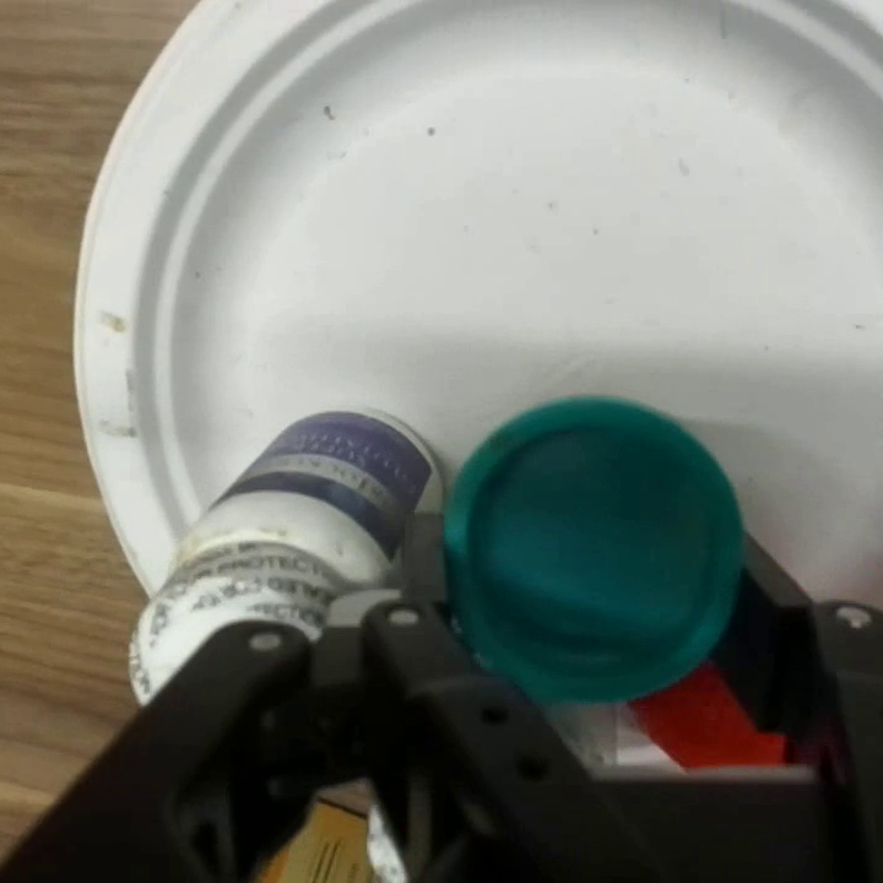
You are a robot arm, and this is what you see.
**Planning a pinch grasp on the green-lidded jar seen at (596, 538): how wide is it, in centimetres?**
5

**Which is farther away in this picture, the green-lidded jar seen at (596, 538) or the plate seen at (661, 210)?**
plate

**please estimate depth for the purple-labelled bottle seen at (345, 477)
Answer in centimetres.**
17

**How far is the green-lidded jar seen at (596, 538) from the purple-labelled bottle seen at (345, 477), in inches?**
2

